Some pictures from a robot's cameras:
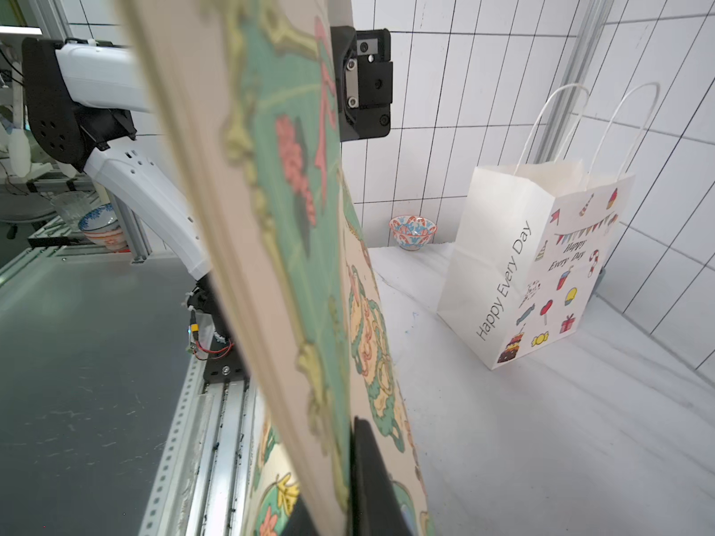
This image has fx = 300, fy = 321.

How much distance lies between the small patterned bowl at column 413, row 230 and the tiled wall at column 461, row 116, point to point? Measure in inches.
about 10.4 in
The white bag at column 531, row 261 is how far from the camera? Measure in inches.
about 15.6 in
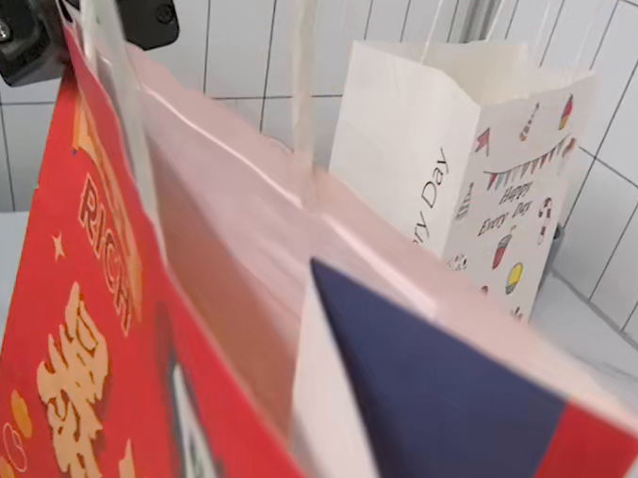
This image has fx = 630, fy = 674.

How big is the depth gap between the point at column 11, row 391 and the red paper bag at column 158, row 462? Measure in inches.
about 4.0 in
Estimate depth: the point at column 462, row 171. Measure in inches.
about 17.3 in
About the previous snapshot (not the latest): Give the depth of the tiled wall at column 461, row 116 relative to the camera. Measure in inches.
about 27.6 in
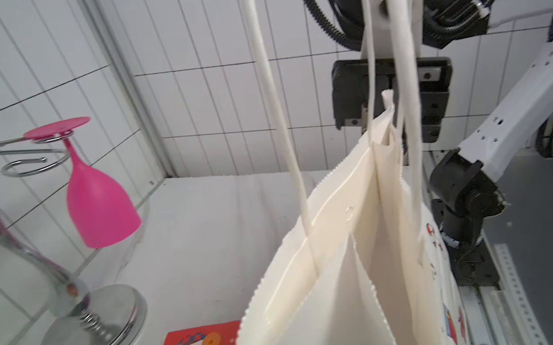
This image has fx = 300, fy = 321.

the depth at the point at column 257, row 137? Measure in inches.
about 32.5 in
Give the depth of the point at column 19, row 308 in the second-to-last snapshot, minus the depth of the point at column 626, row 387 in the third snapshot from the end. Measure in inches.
-10.0 in
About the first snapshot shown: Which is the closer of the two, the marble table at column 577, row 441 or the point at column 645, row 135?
the marble table at column 577, row 441
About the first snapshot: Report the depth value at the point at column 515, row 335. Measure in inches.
about 18.5 in
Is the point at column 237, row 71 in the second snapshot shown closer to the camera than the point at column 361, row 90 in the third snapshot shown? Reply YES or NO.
NO
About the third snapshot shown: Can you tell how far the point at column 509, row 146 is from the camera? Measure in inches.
about 14.9 in
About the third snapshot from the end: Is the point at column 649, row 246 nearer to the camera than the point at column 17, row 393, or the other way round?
the point at column 17, row 393
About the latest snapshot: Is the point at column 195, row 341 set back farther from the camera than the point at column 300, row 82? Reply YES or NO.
NO
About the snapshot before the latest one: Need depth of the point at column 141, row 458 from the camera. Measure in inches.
about 5.2 in
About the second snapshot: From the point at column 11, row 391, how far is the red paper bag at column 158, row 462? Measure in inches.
about 5.0 in
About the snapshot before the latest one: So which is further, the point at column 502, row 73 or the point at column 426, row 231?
the point at column 502, row 73
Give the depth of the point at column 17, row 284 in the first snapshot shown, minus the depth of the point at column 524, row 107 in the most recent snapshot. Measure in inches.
8.6 in
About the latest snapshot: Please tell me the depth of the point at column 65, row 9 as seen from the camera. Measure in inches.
about 27.1 in
